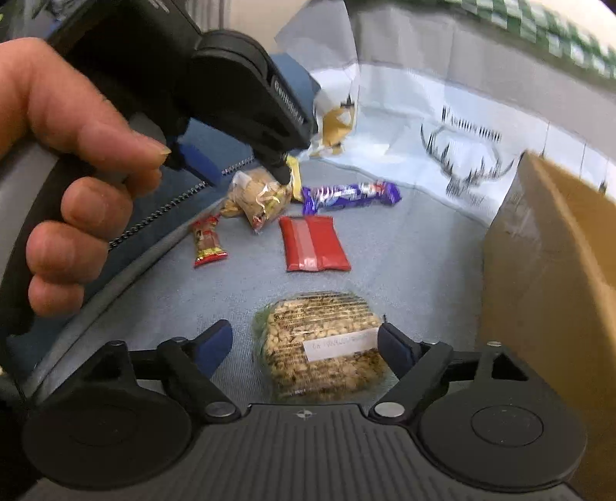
Judging from the image, how far is pixel 152,130 from pixel 206,234?
1: 0.16 m
2: 0.32 m
3: 0.04 m
4: 0.08 m
1
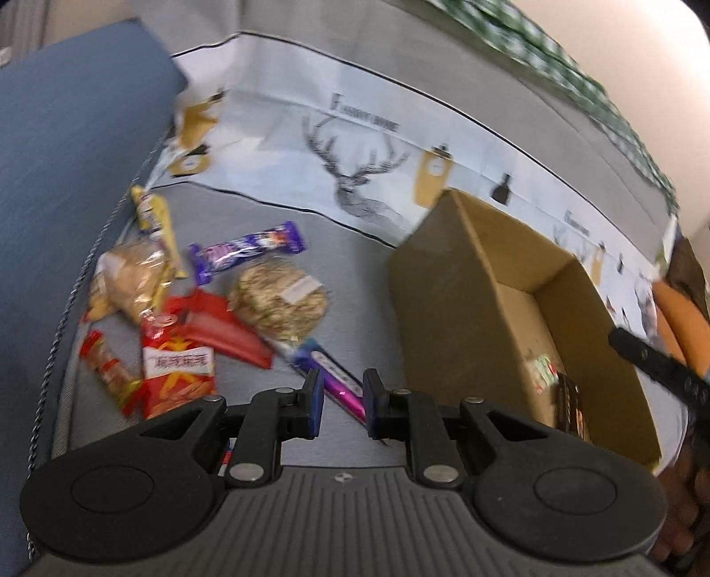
Judging from the image, how far is pixel 555,323 from pixel 423,21?
1: 0.78 m
2: 0.53 m
2
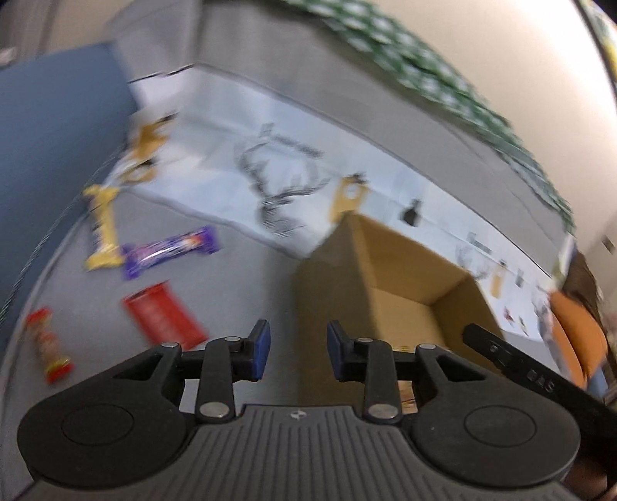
Judging from the image, how far is pixel 320,340 from pixel 131,175?
1: 0.22 m
2: 0.36 m
3: 0.58 m
2
